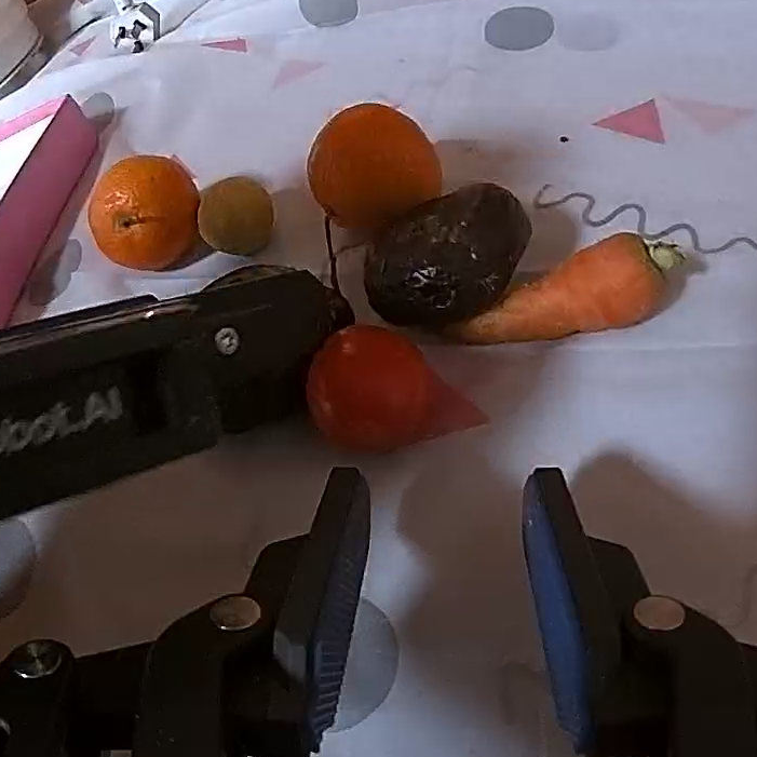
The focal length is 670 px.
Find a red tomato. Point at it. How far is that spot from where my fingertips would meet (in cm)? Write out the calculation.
Where the fingertips would meet: pixel (449, 492), depth ≈ 12.9 cm
Red tomato: pixel (372, 381), depth ≈ 14.4 cm
Forward = object depth − fingertip depth = 14.4 − 12.9 = 1.5 cm
Right of the fingertips ≈ -1.7 cm
Down from the fingertips ≈ -2.1 cm
Straight-line distance = √(forward² + right² + down²) = √(1.5² + (-1.7)² + (-2.1)²) = 3.1 cm
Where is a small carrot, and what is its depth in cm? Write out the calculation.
Pixel: (611, 283)
Edges: (487, 344), (681, 252)
Size in pixels = √((681 − 487)² + (344 − 252)²) = 215 px
Real size ≈ 5.3 cm
Depth = focal length × real size ÷ size in pixels = 670 × 5.3 ÷ 215 = 16.5 cm
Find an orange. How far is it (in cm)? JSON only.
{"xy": [144, 205], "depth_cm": 19.6}
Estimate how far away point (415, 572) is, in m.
0.131
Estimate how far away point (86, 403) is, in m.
0.074
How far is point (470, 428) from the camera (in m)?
0.152
